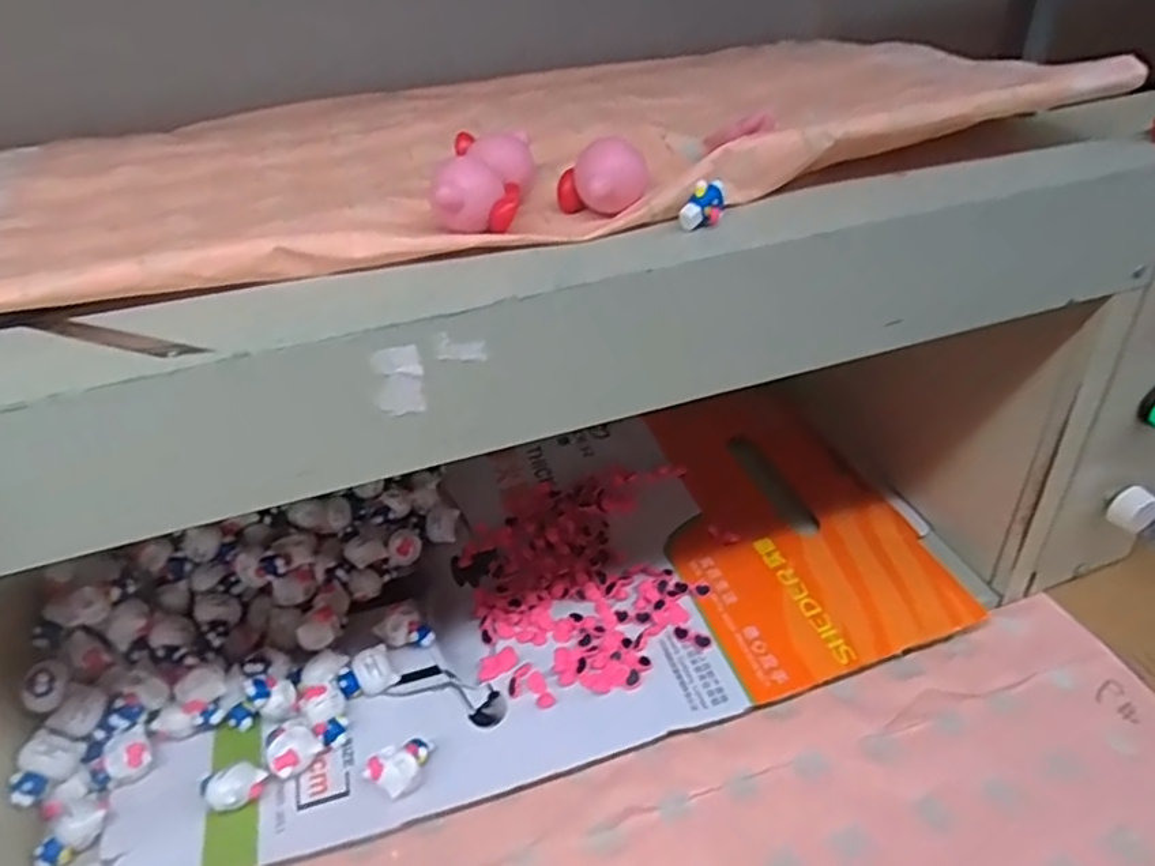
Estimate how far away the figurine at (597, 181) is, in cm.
30.9
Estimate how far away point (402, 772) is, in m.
0.40
